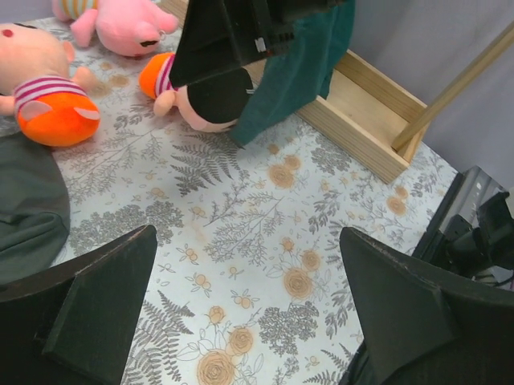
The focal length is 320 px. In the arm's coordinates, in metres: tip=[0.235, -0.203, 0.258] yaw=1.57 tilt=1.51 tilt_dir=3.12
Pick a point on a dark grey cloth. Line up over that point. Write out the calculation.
Dark grey cloth: pixel (34, 202)
Going straight down, the gripper lands at: (176, 337)
Gap right in the image ≈ -0.177 m
Gap up in the image ≈ 0.124 m
Image right, in the arm's axes = (cos(yaw), sin(yaw)) = (cos(1.57), sin(1.57)) = (0.001, 1.000)
Image up, in the arm's axes = (-sin(yaw), cos(yaw)) = (-1.000, 0.001)
Move = gap right · image right + gap up · image up = -0.177 · (0.001, 1.000) + 0.124 · (-1.000, 0.001) = (-0.124, -0.177) m
Target = tip + move = (0.235, -0.203) + (-0.124, -0.177) = (0.111, -0.380) m
Length of the move = √((-0.124)² + (-0.177)²) = 0.216 m
Lined up before the move (within 0.02 m)? 0.216 ≥ 0.02, so no
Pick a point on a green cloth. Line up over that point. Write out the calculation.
Green cloth: pixel (279, 95)
Going straight down, the gripper lands at: (176, 337)
Gap right in the image ≈ 0.073 m
Gap up in the image ≈ 0.268 m
Image right, in the arm's axes = (cos(yaw), sin(yaw)) = (cos(1.57), sin(1.57)) = (0.001, 1.000)
Image up, in the arm's axes = (-sin(yaw), cos(yaw)) = (-1.000, 0.001)
Move = gap right · image right + gap up · image up = 0.073 · (0.001, 1.000) + 0.268 · (-1.000, 0.001) = (-0.268, 0.073) m
Target = tip + move = (0.235, -0.203) + (-0.268, 0.073) = (-0.033, -0.130) m
Length of the move = √((-0.268)² + 0.073²) = 0.278 m
Lined up before the move (within 0.02 m)? 0.278 ≥ 0.02, so no
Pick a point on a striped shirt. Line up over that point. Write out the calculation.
Striped shirt: pixel (43, 86)
Going straight down, the gripper lands at: (176, 337)
Gap right in the image ≈ -0.198 m
Gap up in the image ≈ 0.238 m
Image right, in the arm's axes = (cos(yaw), sin(yaw)) = (cos(1.57), sin(1.57)) = (0.001, 1.000)
Image up, in the arm's axes = (-sin(yaw), cos(yaw)) = (-1.000, 0.001)
Move = gap right · image right + gap up · image up = -0.198 · (0.001, 1.000) + 0.238 · (-1.000, 0.001) = (-0.238, -0.198) m
Target = tip + move = (0.235, -0.203) + (-0.238, -0.198) = (-0.003, -0.401) m
Length of the move = √((-0.238)² + (-0.198)²) = 0.310 m
Lined up before the move (within 0.02 m)? 0.310 ≥ 0.02, so no
